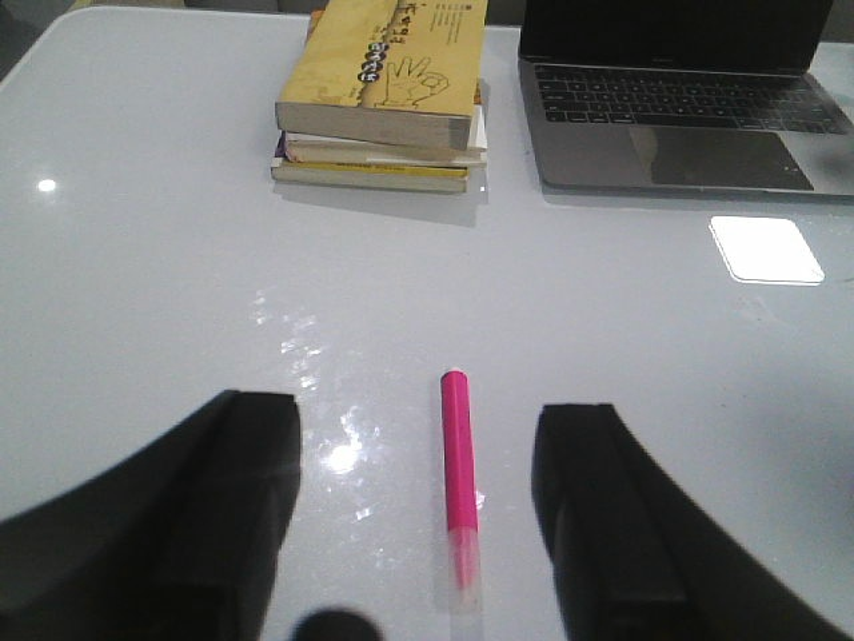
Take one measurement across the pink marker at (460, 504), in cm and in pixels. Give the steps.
True span ≈ 12.4 cm
Opposite edges: (453, 370), (467, 610)
Span in the image = sqrt((467 - 453)^2 + (610 - 370)^2) = 240 px
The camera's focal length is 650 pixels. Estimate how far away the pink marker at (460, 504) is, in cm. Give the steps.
Depth = focal length * true span / span in the image = 650 * 12.4 / 240 = 33.6 cm
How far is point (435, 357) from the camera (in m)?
0.41
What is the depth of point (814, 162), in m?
0.56
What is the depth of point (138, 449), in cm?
35.0
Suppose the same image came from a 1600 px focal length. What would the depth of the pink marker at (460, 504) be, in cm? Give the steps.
Depth = focal length * true span / span in the image = 1600 * 12.4 / 240 = 82.7 cm
